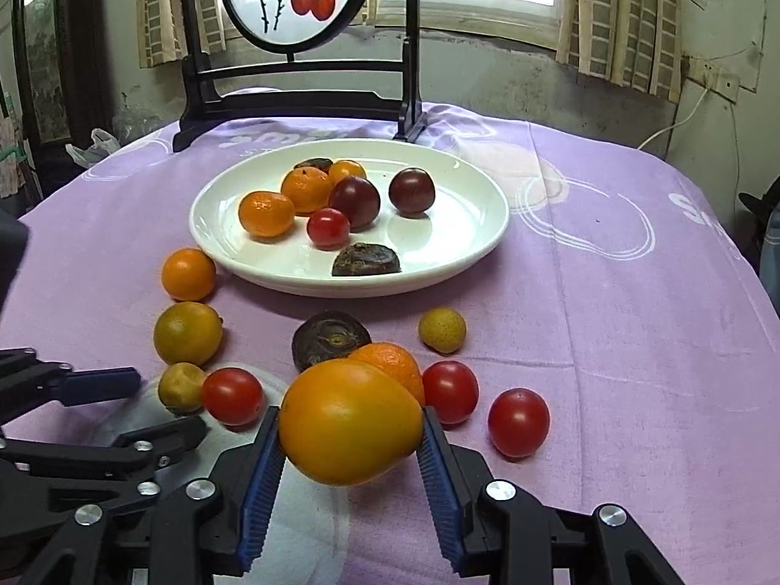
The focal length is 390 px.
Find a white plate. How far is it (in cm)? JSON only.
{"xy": [463, 226], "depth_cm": 29.8}
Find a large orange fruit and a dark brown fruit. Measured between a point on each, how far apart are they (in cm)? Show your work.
Large orange fruit: pixel (348, 422), depth ~ 9.5 cm
Dark brown fruit: pixel (330, 334), depth ~ 20.4 cm
Offset across the image ~ 2.0 cm
Depth offset = 20.4 - 9.5 = 10.9 cm
Distance = sqrt(offset across the image**2 + depth offset**2) = sqrt(2.0**2 + 10.9**2) = 11.1 cm
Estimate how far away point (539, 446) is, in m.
0.157
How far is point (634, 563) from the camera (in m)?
0.048
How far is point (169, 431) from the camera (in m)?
0.155
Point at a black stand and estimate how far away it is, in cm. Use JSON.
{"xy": [208, 109], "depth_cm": 53.2}
